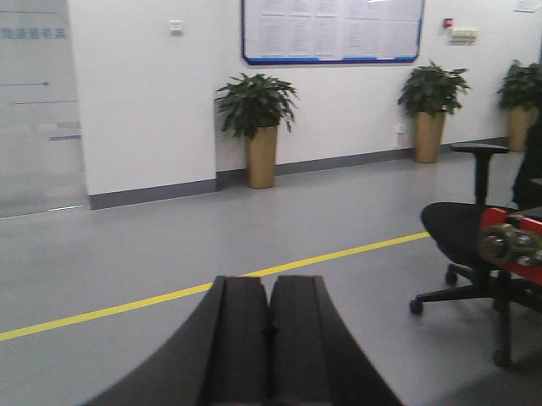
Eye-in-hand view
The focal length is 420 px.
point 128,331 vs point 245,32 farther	point 245,32
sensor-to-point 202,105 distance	3.19 metres
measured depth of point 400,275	2.03 metres
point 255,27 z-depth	3.34 metres
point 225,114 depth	3.37 metres
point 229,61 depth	3.35 metres
